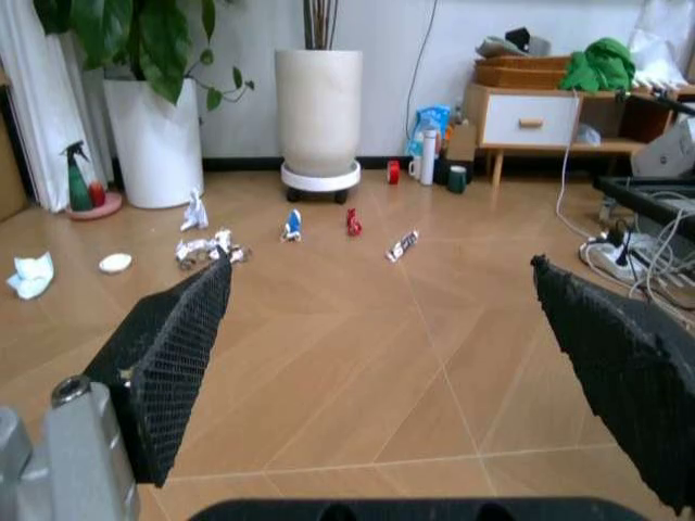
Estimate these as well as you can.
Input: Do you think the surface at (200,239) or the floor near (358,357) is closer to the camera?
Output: the floor near (358,357)
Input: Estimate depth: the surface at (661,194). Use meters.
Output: 1.33 m
